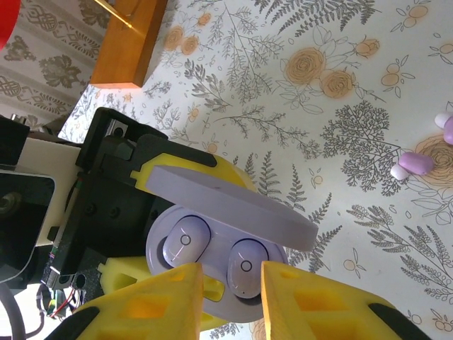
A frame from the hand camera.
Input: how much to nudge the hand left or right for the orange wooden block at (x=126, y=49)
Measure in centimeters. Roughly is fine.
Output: 16 cm to the left.
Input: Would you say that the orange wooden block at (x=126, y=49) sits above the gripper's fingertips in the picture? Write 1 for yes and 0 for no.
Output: 1.
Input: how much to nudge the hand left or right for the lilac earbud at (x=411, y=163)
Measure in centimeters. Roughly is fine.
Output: 13 cm to the right.
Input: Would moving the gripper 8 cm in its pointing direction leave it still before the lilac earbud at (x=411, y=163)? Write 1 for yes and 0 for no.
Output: 1
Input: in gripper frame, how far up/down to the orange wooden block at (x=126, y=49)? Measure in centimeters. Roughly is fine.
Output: 6 cm up.
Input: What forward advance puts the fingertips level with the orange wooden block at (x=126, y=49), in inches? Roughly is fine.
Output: 16 in.
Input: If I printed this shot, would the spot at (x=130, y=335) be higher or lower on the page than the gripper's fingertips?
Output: Lower.
